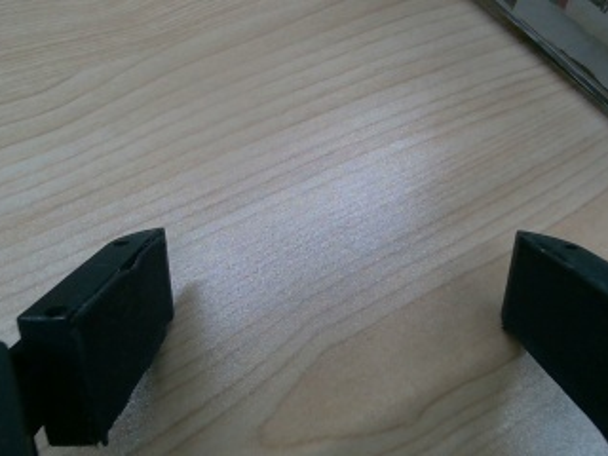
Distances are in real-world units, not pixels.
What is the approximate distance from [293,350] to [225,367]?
0.02m

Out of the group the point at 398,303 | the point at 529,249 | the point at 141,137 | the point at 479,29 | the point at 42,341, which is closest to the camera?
the point at 42,341

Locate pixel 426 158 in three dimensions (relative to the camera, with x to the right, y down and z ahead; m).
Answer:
(0.037, -0.021, 0.125)

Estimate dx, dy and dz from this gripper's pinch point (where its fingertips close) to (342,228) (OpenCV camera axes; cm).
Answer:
(0.3, -0.7, 0.0)

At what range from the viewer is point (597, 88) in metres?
0.13

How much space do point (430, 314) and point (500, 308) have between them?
0.059 ft

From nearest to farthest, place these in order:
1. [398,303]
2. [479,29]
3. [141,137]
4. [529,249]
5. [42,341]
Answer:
[42,341]
[529,249]
[398,303]
[141,137]
[479,29]

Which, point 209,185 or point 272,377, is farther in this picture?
point 209,185

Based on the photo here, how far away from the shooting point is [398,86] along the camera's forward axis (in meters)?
0.14

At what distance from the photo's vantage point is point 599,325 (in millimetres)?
67

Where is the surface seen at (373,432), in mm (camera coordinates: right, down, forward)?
(15, 45, 90)

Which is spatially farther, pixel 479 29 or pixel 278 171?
pixel 479 29

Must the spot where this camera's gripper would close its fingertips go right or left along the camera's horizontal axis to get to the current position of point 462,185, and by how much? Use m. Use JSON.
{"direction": "right", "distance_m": 0.038}

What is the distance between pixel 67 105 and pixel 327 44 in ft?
0.30

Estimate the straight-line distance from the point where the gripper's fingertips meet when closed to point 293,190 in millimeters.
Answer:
22

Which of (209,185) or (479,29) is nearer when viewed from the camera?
(209,185)

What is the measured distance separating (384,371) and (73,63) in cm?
14.2

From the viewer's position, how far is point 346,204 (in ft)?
0.38

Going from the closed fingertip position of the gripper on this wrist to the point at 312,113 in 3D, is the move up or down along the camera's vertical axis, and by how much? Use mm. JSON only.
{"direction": "up", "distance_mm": 45}

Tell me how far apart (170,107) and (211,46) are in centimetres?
3.1

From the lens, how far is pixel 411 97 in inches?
5.39

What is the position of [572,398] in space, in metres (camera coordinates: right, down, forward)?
(0.048, 0.030, 0.073)

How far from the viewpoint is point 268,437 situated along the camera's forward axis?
8.9 cm

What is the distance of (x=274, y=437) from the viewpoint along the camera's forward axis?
90 mm

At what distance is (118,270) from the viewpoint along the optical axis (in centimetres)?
7.1

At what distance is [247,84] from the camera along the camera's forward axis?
0.14m

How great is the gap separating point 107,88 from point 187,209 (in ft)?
0.19
